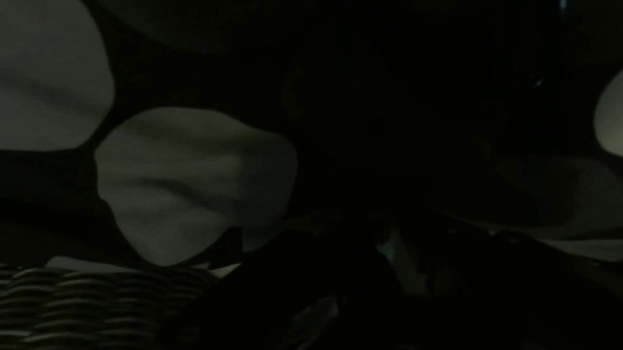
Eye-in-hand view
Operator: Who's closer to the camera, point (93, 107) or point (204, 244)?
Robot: Point (93, 107)
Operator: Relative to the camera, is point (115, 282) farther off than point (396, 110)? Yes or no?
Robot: Yes
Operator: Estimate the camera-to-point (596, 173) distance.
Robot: 5.7 in
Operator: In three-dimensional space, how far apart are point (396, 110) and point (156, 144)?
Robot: 3.8 in
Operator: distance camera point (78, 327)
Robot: 6.2 in
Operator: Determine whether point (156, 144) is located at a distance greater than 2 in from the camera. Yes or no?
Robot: Yes
